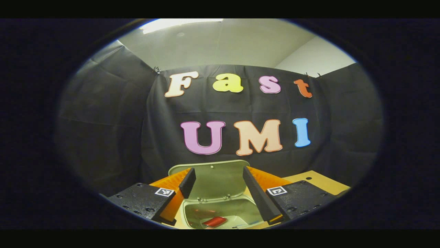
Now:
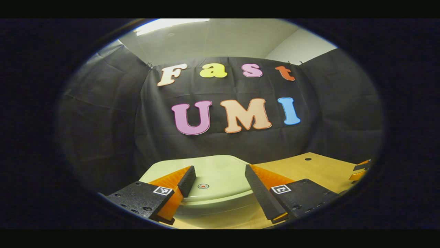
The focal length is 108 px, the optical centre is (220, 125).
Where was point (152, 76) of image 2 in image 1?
[158, 84]
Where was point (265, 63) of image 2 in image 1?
[283, 76]
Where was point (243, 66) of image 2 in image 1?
[261, 79]
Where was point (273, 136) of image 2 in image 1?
[282, 158]
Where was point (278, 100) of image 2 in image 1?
[293, 121]
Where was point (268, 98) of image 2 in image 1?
[284, 119]
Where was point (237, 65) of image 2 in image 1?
[254, 77]
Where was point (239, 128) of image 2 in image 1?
[250, 151]
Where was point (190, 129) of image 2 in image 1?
[201, 149]
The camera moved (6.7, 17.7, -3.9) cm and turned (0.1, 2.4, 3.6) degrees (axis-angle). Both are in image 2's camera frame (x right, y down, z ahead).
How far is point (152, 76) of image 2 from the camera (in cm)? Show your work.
Match in image 1: (158, 84)
Lens distortion: too large to triangulate
Depth: about 86.4 cm
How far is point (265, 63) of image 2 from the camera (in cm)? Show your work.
Match in image 1: (283, 76)
Lens distortion: too large to triangulate
Depth: about 87.0 cm
